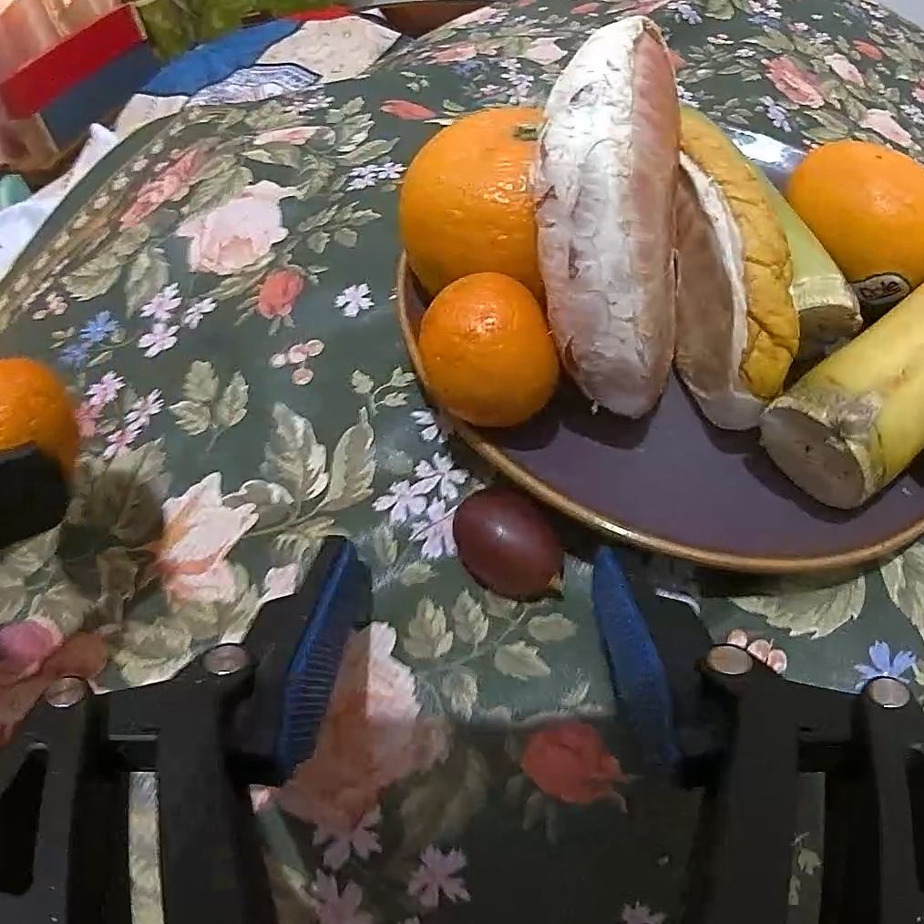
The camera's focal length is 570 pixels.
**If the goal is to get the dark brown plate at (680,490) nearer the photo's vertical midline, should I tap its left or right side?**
Right.

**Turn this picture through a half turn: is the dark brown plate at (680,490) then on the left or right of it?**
Left.

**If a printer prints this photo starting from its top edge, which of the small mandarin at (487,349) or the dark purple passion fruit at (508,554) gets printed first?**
The small mandarin.

